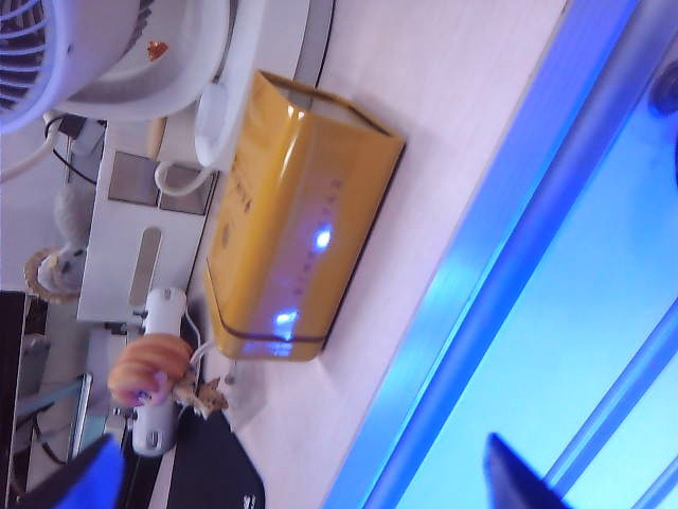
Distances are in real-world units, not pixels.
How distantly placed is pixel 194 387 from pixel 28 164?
1.087 feet

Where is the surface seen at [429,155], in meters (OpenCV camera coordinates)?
(0.037, -0.043, 0.212)

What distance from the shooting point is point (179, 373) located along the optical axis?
348 millimetres

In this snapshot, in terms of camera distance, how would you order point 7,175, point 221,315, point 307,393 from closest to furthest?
point 221,315 < point 307,393 < point 7,175

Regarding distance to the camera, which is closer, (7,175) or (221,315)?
(221,315)

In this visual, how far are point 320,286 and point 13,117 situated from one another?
234 millimetres

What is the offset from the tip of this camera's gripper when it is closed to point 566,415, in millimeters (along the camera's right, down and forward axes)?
(77, 13, 54)

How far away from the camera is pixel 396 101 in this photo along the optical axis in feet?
0.790

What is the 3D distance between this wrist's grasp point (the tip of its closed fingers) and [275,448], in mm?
244

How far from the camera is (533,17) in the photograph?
16.9 cm

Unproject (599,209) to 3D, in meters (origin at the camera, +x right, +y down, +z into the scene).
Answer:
(0.077, -0.013, 0.147)

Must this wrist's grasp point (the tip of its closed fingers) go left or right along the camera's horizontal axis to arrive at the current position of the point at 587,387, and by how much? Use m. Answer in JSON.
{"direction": "right", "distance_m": 0.081}

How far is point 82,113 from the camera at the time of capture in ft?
1.387

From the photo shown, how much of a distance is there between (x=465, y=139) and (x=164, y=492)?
603mm

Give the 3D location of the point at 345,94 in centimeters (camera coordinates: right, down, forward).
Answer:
(0.0, -9.5, 29.2)

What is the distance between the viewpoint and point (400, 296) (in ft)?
0.716

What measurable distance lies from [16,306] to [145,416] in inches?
9.71

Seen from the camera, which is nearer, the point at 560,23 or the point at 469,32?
the point at 560,23

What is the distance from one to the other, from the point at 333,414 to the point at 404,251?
10.0 cm

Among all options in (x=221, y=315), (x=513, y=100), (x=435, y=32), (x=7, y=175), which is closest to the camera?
(x=513, y=100)

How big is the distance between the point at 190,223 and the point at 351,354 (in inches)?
16.11

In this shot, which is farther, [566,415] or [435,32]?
[435,32]

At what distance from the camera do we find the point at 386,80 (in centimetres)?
25.1

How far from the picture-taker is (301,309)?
0.840 ft

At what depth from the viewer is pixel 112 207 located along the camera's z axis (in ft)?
1.817

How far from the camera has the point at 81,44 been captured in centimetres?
29.0

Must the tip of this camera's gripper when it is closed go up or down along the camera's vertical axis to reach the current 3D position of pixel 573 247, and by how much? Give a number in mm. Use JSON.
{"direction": "up", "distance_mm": 39}
